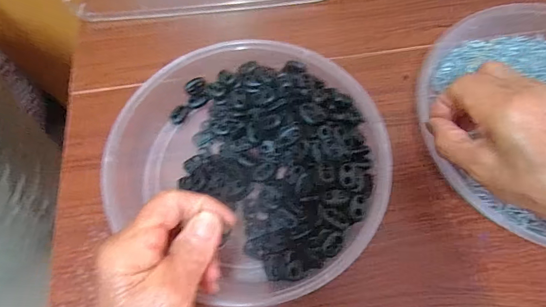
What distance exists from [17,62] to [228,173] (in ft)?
2.211

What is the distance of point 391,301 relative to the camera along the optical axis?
280 millimetres

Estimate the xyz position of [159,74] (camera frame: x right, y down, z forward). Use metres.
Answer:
(-0.101, -0.071, 0.319)

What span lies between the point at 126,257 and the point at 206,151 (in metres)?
0.159

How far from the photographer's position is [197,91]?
0.352 meters

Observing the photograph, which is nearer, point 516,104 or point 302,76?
point 516,104

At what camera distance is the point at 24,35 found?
66.8 centimetres

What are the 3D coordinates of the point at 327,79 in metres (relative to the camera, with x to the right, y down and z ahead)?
(0.050, -0.068, 0.326)

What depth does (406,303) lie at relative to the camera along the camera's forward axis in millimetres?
279

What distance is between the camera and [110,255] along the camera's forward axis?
0.183 m

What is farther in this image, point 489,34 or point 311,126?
point 489,34

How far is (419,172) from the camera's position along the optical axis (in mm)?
316

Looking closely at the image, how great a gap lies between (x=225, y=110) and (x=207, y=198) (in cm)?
14.2

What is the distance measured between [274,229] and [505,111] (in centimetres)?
18.2

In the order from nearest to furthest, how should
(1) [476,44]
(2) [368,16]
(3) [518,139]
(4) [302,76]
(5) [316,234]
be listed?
1. (3) [518,139]
2. (5) [316,234]
3. (4) [302,76]
4. (1) [476,44]
5. (2) [368,16]

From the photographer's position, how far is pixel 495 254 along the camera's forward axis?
291mm

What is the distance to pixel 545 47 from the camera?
14.10 inches

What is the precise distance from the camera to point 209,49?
1.068ft

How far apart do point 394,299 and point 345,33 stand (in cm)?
27.7

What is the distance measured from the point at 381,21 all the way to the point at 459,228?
0.235m

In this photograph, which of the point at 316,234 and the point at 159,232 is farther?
the point at 316,234

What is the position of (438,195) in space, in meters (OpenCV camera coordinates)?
(0.145, 0.037, 0.311)

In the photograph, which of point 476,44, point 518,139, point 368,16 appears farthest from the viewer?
point 368,16
